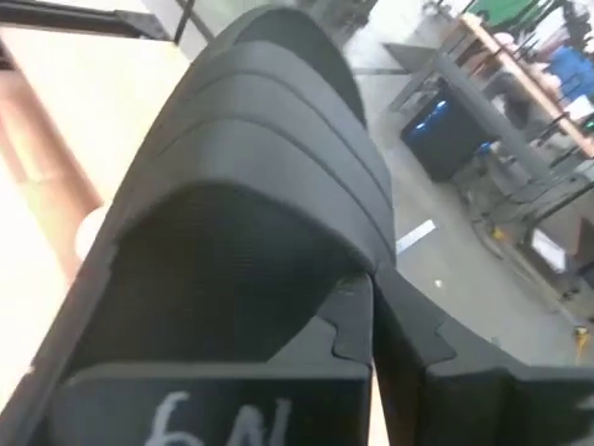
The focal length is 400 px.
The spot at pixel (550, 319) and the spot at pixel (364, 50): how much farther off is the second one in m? 0.92 m
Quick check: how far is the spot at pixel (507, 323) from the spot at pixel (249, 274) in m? 2.68 m
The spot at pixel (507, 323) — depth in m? 2.37 m
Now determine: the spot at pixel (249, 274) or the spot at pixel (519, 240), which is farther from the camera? The spot at pixel (519, 240)
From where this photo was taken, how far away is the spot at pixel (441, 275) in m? 2.27 m
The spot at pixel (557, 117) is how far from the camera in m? 2.51 m
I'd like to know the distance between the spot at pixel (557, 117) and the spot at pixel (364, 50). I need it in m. 1.77 m
